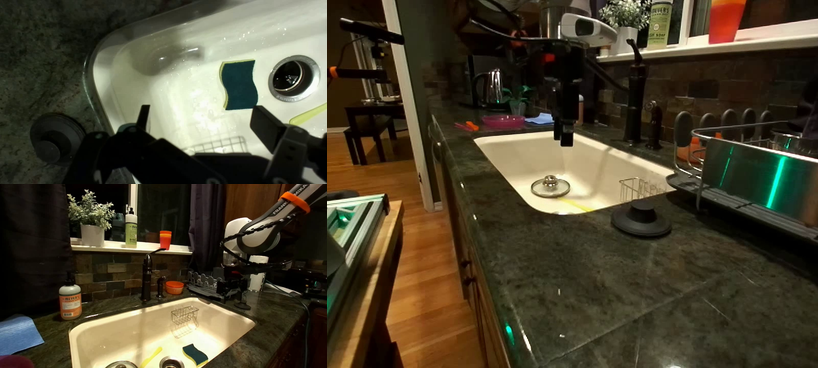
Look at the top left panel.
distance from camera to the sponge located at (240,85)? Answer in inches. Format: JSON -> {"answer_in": 17.6}
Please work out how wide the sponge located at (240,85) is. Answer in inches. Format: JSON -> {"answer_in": 2.8}
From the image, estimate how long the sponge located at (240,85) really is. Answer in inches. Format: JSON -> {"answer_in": 4.8}
